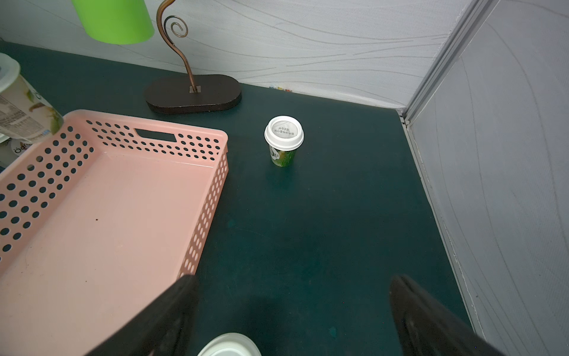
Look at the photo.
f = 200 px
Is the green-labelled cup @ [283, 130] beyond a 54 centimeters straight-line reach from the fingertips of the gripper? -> No
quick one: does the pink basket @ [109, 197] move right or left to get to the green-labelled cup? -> Right
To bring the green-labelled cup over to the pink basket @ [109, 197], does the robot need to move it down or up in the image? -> Down
